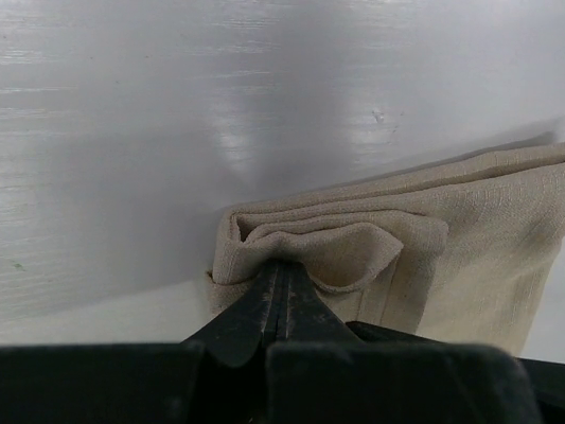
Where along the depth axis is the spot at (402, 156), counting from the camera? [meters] The camera is 0.150 m from the spot at (402, 156).
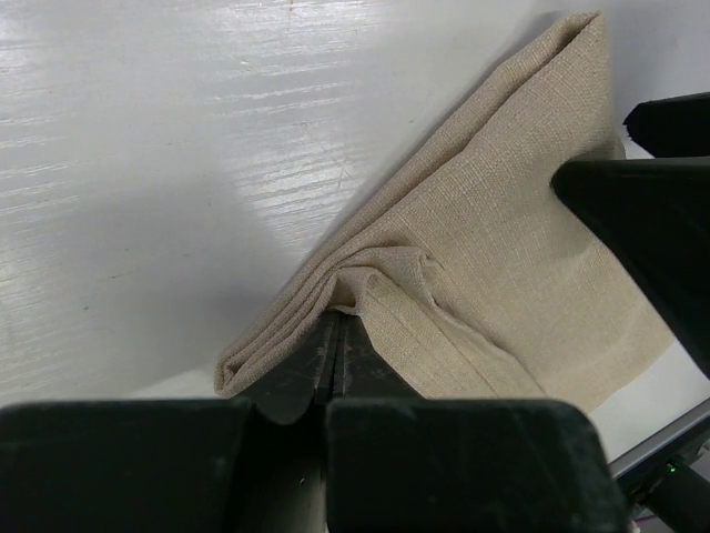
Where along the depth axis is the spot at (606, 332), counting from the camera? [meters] The camera is 0.241 m from the spot at (606, 332).
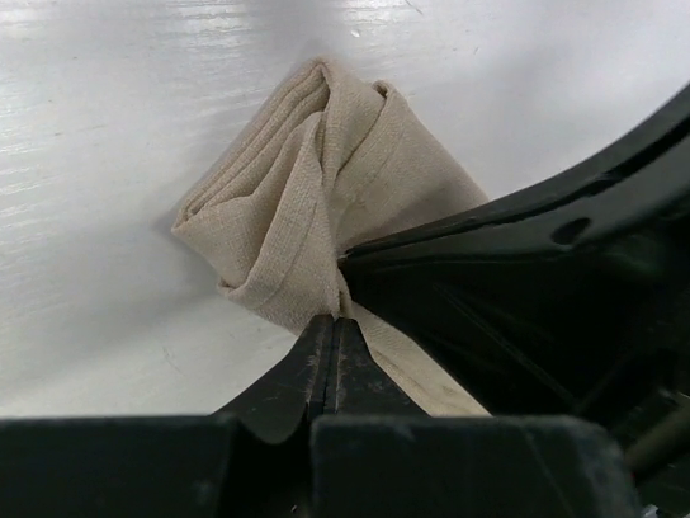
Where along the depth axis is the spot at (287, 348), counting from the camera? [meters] The camera is 0.190 m from the spot at (287, 348).
